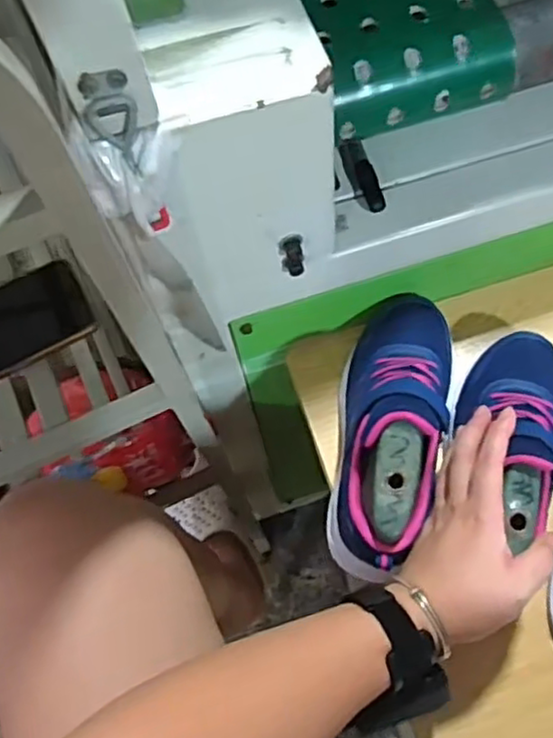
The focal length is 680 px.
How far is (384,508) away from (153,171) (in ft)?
0.88

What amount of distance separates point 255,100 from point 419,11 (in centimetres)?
16.7

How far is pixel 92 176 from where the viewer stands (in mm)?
385

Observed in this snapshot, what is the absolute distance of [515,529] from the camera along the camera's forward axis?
462 mm

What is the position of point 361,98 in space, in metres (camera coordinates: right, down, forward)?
(0.058, -0.181, 0.459)

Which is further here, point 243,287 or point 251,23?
point 243,287

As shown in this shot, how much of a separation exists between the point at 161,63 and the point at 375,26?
16.0cm

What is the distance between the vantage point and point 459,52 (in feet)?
1.50

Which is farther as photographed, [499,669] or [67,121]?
[499,669]

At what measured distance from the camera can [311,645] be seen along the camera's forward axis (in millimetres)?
411

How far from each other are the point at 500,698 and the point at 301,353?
0.34 metres

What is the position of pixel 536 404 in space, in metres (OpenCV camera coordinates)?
(0.208, 0.028, 0.530)

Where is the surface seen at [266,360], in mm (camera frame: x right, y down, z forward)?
(-8, -7, 662)

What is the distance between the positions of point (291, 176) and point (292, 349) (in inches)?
9.05

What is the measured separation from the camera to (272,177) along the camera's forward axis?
1.437 feet

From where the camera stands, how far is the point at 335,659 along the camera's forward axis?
1.349 feet

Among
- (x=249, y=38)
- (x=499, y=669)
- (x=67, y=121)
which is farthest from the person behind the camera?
(x=499, y=669)

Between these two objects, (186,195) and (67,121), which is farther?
(186,195)

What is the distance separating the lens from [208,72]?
38.7 cm

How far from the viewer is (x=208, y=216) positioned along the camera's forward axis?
0.44 meters

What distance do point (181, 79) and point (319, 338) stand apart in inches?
12.20

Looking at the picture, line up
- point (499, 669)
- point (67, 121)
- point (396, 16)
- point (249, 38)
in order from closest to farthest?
point (67, 121)
point (249, 38)
point (396, 16)
point (499, 669)

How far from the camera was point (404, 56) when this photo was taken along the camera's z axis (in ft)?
1.48
